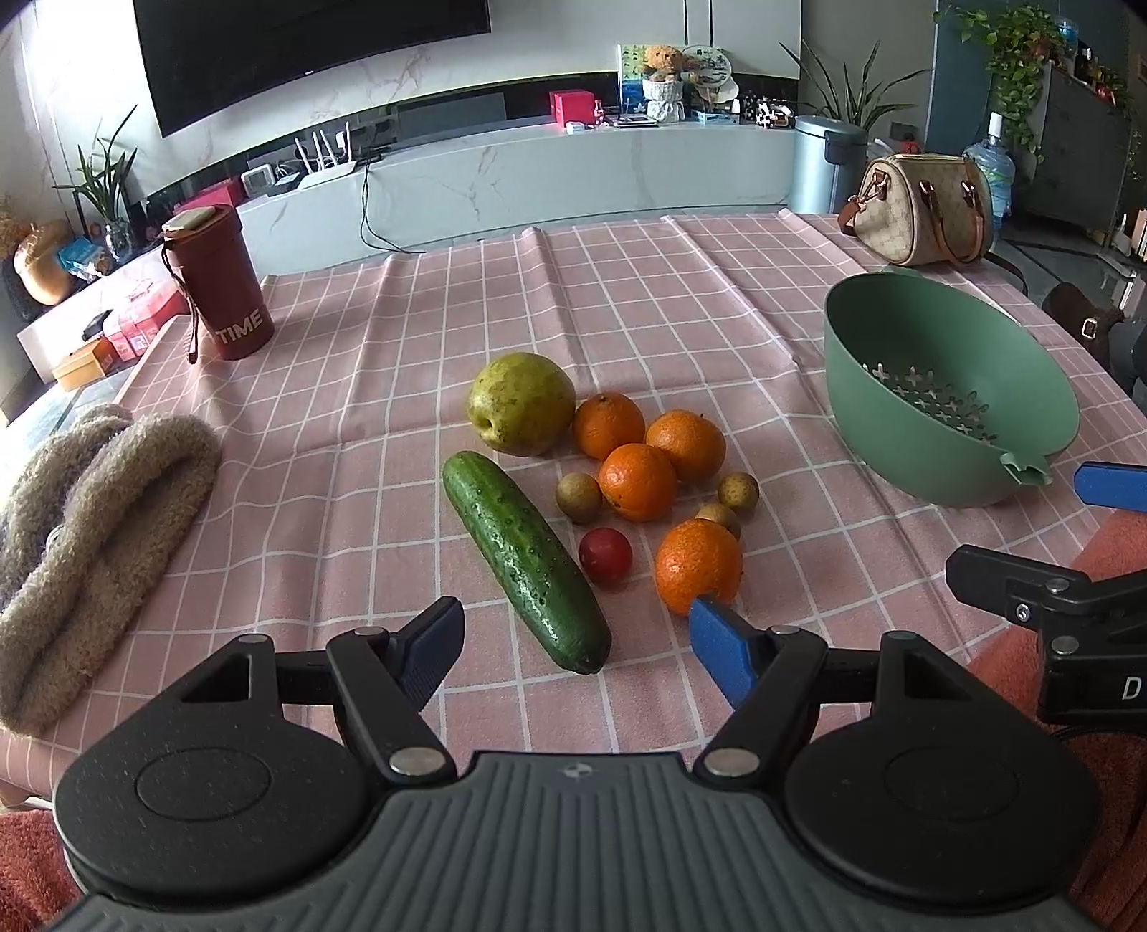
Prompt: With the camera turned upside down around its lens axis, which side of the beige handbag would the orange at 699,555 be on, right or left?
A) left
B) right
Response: B

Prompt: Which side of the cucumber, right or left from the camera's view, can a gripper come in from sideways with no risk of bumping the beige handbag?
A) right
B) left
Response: B

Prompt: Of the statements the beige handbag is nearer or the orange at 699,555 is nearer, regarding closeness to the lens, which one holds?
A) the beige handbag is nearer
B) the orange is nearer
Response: B

